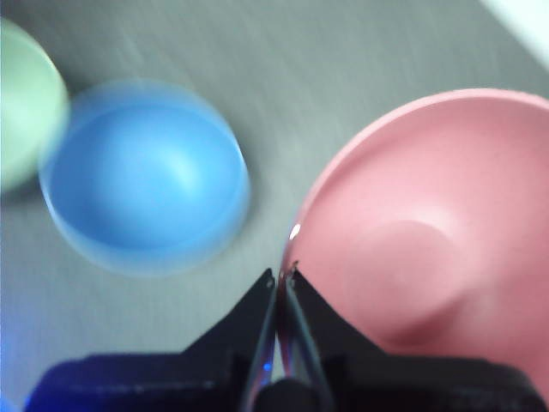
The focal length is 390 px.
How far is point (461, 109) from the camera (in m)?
0.135
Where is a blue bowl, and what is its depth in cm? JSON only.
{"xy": [146, 184], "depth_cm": 35.6}
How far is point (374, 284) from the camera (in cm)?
17.9
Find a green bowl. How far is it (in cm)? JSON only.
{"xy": [35, 99], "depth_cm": 33.5}
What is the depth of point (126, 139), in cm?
34.7
